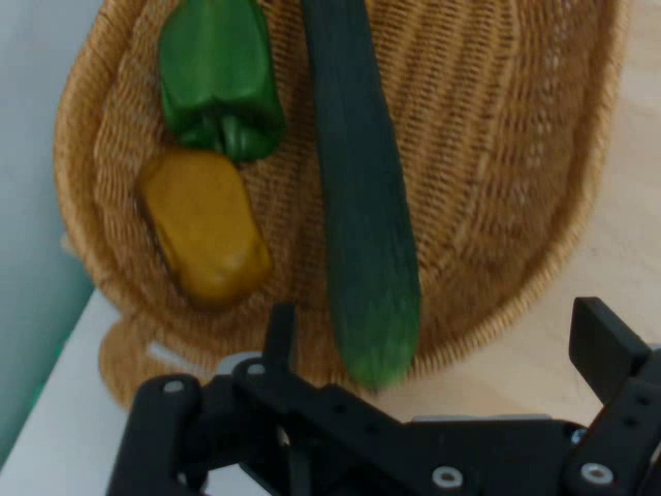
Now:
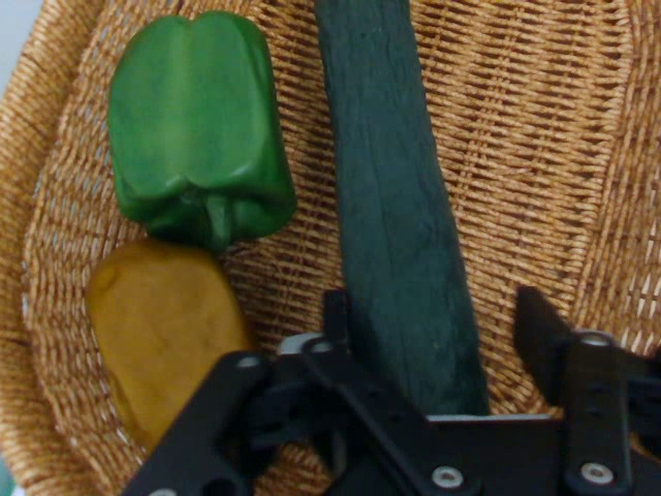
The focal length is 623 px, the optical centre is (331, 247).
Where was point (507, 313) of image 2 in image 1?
[433, 208]
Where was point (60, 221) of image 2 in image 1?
[116, 137]
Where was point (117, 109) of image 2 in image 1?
[164, 53]
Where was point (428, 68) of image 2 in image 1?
[379, 45]
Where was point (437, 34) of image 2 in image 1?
[384, 23]
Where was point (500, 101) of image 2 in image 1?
[429, 68]
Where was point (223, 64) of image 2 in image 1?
[238, 24]
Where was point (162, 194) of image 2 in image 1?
[195, 107]
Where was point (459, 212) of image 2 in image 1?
[400, 141]
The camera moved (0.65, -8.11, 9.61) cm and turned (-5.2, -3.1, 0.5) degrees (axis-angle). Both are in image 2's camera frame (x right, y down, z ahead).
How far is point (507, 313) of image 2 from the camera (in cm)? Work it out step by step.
Match in image 1: (433, 208)
Lens distortion: small
Corrected for the turn = (433, 208) rotated by (5.2, 3.1, -0.5) degrees = (469, 149)
Shift in y = 149 − 313 = -164 px
Pixels from centre = 149 − 247 = -98 px
Depth = (focal length × move down − pixels from centre × move ahead) / shift = (623 × (-8.11) − (-98) × 9.61) / (-164) = (-5052.53 − (-941.78)) / (-164) = -4110.75 / (-164) = 25.1 cm
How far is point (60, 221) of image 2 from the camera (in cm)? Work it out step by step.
Match in image 1: (116, 137)
Lens distortion: small
Corrected for the turn = (116, 137) rotated by (5.2, 3.1, -0.5) degrees = (148, 82)
Shift in y = 82 − 221 = -139 px
Pixels from centre = 82 − 247 = -165 px
Depth = (focal length × move down − pixels from centre × move ahead) / shift = (623 × (-8.11) − (-165) × 9.61) / (-139) = (-5052.53 − (-1585.65)) / (-139) = -3466.88 / (-139) = 24.9 cm
